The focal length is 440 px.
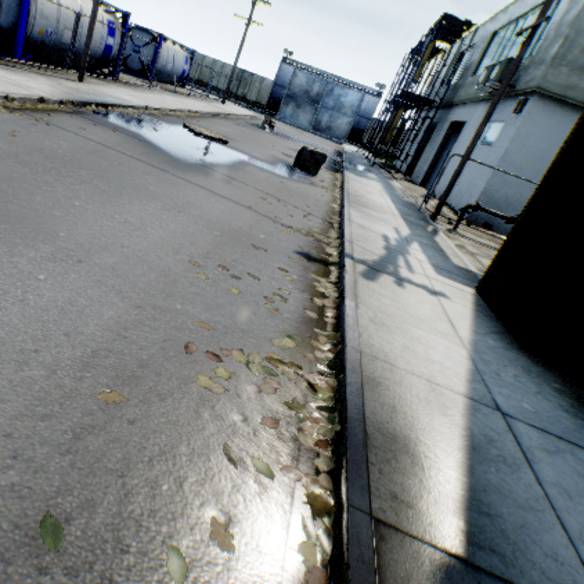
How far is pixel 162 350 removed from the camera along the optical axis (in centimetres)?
340

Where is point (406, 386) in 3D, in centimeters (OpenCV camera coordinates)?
(96, 80, 409)

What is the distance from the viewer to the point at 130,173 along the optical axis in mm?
7339

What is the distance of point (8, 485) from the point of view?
2022mm

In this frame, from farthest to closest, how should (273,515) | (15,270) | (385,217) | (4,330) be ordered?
(385,217) > (15,270) > (4,330) > (273,515)

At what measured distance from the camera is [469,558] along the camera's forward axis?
2661mm

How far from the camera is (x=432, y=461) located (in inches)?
130

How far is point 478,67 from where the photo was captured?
979 inches

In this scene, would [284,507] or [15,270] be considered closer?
[284,507]

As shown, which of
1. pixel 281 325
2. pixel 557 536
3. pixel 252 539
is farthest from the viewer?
pixel 281 325

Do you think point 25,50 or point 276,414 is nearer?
point 276,414

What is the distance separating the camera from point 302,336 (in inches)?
180

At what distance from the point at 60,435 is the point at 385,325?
11.9 feet

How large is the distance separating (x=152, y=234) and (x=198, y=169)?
4832 millimetres

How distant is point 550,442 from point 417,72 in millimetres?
26219

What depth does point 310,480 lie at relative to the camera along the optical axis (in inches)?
114

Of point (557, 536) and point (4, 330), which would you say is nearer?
point (4, 330)

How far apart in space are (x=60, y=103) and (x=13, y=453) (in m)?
10.6

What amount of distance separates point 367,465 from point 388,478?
14 cm

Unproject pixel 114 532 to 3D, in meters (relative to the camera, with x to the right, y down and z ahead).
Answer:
(-0.84, 1.11, 2.08)

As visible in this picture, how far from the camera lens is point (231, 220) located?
23.5 feet

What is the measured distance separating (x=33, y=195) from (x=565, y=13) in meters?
18.3

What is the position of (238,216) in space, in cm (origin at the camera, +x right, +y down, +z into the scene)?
(-94, -132, 753)
